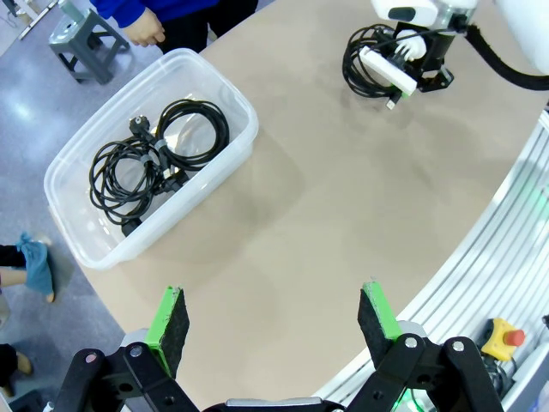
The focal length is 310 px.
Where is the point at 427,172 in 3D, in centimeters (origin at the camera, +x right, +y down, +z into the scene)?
(26.5, -6.9, 48.5)

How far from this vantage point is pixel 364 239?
474 millimetres

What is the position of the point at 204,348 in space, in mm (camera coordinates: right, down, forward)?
(-111, 221, 462)

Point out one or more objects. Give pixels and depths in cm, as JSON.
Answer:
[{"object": "bin", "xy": [81, 249], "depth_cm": 39.3}]

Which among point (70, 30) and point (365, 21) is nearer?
point (365, 21)

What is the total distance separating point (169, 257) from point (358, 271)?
30.8 cm

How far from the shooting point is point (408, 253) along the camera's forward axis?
464mm

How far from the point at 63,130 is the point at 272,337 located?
187.5 cm

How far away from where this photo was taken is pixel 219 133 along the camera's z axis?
18.93 inches

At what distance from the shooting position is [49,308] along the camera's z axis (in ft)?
4.65

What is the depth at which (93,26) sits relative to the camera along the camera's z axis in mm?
1300

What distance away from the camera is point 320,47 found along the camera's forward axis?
54.3cm

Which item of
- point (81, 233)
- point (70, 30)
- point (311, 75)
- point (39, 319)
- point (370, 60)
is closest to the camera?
point (370, 60)

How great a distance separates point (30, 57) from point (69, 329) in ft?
7.18

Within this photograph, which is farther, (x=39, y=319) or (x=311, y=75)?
(x=39, y=319)

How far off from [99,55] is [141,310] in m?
1.91

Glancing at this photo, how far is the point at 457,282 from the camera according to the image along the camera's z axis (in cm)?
58.6

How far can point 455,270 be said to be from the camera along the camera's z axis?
1.941ft
